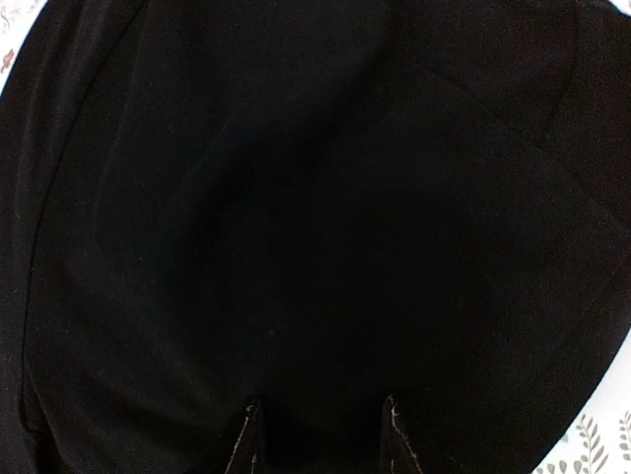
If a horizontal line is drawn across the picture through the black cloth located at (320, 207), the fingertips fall below it.
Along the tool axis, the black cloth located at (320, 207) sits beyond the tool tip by 2.8cm.
